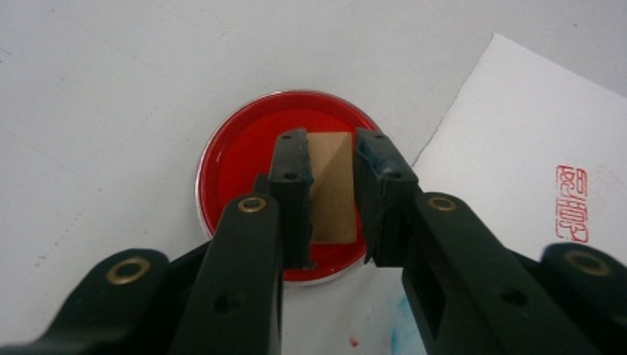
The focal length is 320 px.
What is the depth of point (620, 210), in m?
0.134
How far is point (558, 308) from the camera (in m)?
0.050
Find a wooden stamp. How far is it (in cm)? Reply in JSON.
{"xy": [330, 184], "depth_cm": 10.1}
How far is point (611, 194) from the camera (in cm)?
13.6
